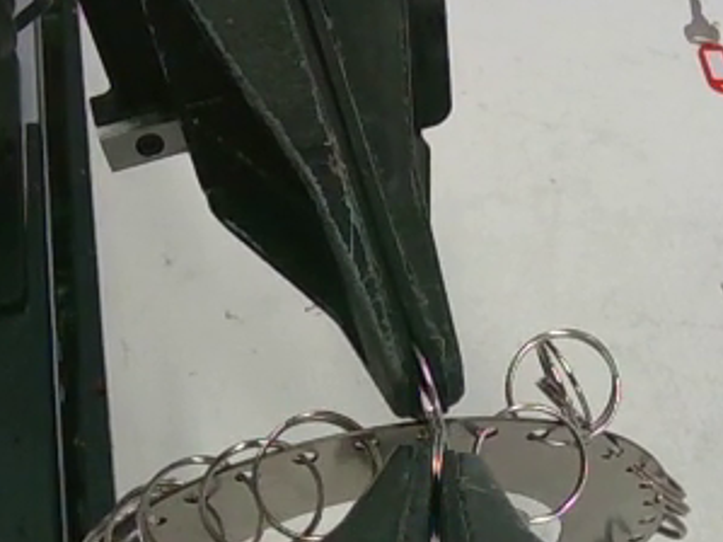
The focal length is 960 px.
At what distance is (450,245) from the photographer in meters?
0.548

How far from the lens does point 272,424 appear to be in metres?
0.473

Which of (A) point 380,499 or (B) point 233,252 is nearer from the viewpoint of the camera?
(A) point 380,499

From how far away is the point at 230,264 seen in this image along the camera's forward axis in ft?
1.748

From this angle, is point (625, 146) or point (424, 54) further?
point (625, 146)

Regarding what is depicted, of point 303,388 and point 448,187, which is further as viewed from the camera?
point 448,187

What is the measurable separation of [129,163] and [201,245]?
323 mm

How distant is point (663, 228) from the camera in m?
0.563

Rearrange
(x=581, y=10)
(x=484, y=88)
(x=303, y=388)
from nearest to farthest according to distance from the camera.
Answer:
(x=303, y=388) < (x=484, y=88) < (x=581, y=10)

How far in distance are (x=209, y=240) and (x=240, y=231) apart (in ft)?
1.126

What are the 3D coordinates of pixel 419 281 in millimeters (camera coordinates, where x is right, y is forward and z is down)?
(10, 161, 2)

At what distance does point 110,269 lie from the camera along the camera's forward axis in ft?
1.732

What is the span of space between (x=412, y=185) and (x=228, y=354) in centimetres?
34.9

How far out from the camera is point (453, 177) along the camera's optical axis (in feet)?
1.901

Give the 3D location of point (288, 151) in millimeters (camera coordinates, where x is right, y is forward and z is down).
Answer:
(-12, 160, -19)

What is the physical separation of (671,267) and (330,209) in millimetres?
428

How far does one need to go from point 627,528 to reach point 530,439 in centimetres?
3.8

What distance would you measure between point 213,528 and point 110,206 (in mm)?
407

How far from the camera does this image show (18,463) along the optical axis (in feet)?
1.493

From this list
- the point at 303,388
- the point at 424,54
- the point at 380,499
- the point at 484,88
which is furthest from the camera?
the point at 484,88

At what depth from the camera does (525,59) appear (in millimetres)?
649

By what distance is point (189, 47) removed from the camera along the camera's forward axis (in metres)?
0.188

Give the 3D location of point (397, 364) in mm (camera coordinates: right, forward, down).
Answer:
(6, 160, 16)
